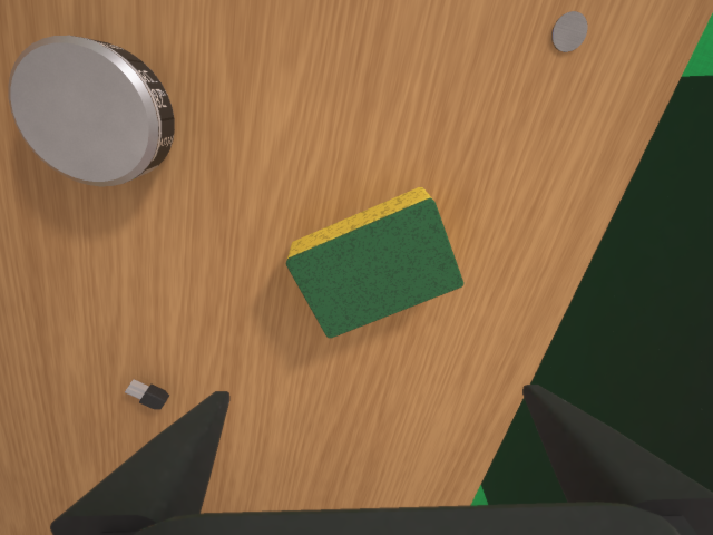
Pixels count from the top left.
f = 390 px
How much larger is the depth of the plug at (148, 395) than that of the can at (90, 109)? Report lengths in millimetres. -> 118 mm
I want the depth gap: how far behind the coin at (569, 31) is the surface at (282, 350)? Report lengths in millimetres. -> 96 mm
Length of the straight line joining the plug at (148, 395) and the coin at (569, 31)? Report lengths in millimetres. -> 431 mm
What's the spatial distance between the sponge at (374, 263) and the can at (90, 109)? Report lengths in millimetres. -> 198 mm
Find the distance between the sponge at (374, 263) and the camera. Report lengths in millimetres. -> 275 mm
Depth to the surface at (453, 182), please. Report lengths in millimetres. -> 294 mm
